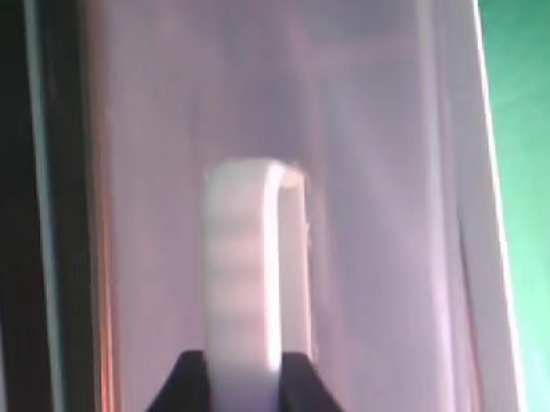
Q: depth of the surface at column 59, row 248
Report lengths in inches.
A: 11.2 in
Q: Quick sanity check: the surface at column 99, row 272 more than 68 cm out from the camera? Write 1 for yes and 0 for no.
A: 0
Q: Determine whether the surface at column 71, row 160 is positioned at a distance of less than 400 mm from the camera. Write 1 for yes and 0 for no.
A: 1
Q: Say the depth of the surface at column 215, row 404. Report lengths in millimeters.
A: 100 mm
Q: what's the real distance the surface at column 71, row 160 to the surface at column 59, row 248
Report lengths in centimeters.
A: 3.9 cm
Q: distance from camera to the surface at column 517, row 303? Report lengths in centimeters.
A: 45.9 cm
